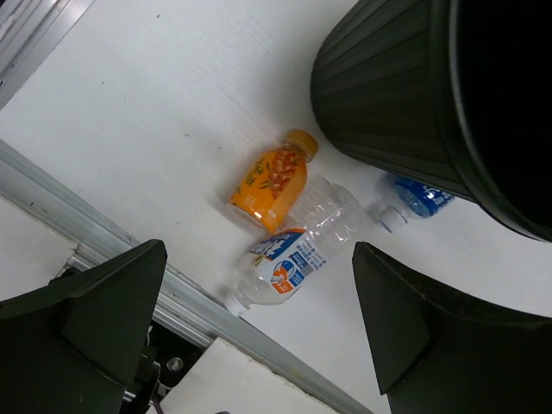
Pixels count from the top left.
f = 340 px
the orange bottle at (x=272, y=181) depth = 14 inches
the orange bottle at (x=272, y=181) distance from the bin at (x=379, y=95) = 6 inches
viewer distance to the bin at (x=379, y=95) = 9 inches
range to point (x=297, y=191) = 15 inches
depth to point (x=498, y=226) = 20 inches
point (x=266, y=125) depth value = 16 inches
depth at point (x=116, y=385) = 4 inches
